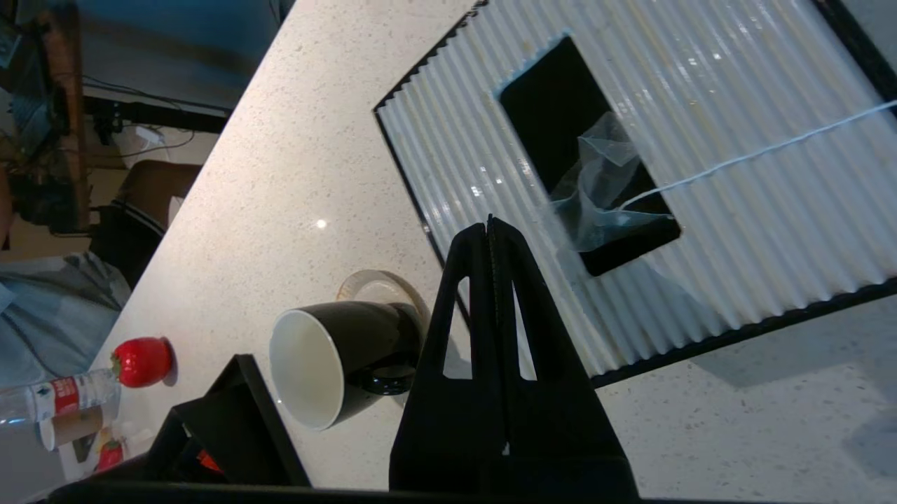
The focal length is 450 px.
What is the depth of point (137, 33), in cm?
141.9
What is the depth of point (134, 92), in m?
1.529
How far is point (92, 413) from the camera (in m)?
0.871
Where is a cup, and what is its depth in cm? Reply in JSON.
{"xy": [344, 347], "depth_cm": 31.0}
